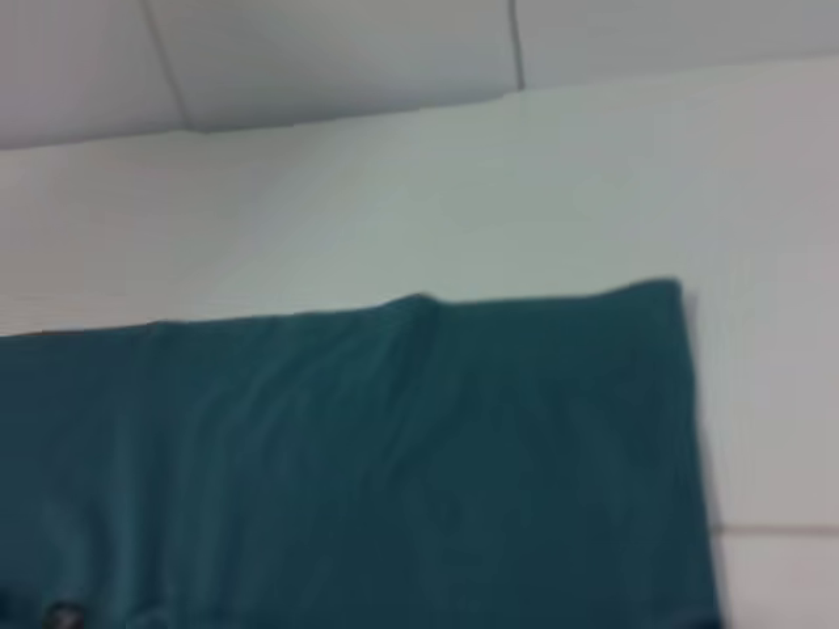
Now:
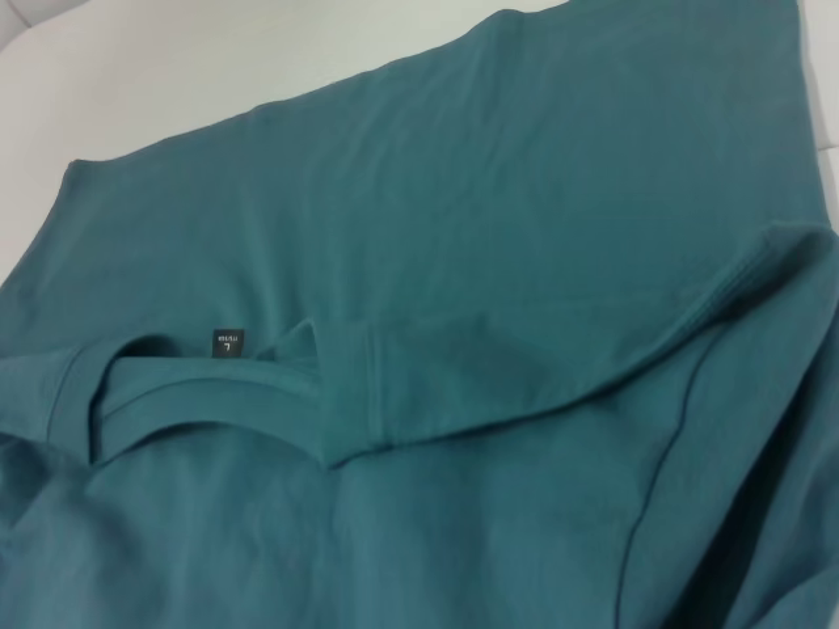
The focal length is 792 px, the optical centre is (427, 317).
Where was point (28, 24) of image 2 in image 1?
out of view
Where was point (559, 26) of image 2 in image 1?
[473, 324]
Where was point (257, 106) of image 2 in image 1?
[156, 322]
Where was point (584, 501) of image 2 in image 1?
out of view
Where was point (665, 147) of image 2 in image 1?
[564, 486]
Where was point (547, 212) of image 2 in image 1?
[442, 530]
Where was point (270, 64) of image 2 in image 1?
[180, 278]
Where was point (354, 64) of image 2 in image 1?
[268, 303]
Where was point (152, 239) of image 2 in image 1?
[3, 450]
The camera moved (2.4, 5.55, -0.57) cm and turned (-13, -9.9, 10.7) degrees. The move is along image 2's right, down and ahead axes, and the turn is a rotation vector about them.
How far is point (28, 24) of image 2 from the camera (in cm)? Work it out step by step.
Match in image 1: out of view, so can't triangulate
Estimated depth ≈ 108.1 cm
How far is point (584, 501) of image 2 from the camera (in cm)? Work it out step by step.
Match in image 1: out of view, so can't triangulate
Estimated depth ≈ 26.9 cm
